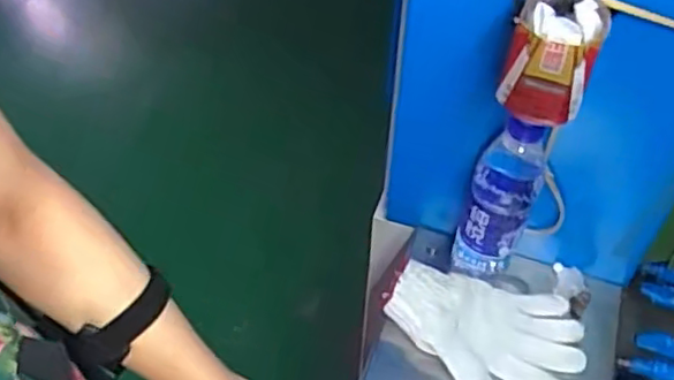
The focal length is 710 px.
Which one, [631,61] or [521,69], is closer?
[521,69]

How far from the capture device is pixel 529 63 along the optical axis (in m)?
0.52

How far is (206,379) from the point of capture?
0.50 m

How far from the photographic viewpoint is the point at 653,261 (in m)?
0.77

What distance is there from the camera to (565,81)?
0.52 m

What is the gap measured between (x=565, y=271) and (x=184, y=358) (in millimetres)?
436

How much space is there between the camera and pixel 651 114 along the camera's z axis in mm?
640

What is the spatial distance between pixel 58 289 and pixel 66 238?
3.7 cm

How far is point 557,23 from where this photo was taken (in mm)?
510

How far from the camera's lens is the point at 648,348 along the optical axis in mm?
738

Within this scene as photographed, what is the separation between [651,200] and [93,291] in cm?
52.1

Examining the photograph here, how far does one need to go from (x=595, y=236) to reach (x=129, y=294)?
50.5cm

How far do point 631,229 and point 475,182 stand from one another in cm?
17.8

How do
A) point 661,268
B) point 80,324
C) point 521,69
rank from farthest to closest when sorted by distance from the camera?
point 661,268
point 521,69
point 80,324

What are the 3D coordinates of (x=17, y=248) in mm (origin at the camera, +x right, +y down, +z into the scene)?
(-193, 35, 440)

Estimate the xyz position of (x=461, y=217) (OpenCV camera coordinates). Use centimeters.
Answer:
(14.0, 3.0, 79.3)

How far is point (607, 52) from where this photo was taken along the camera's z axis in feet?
2.07

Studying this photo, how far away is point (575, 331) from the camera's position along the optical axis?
27.94 inches

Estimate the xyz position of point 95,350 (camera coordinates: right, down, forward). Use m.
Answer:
(-0.161, 0.107, 0.481)

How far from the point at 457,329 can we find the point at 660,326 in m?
0.25

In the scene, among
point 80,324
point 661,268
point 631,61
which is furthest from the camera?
point 661,268

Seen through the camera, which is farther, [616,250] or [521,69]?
[616,250]

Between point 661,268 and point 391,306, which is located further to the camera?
point 661,268
